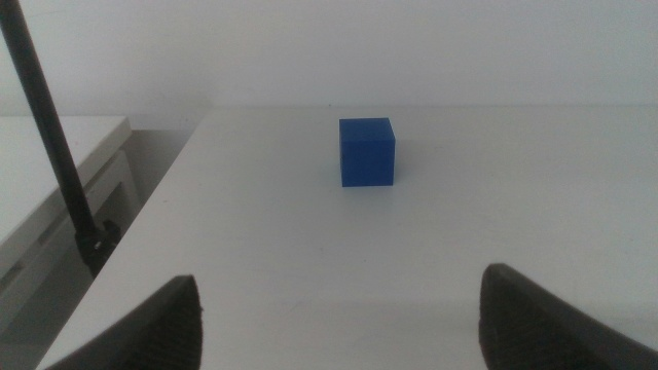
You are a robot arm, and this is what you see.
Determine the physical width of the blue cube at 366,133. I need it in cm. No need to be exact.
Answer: 5 centimeters.
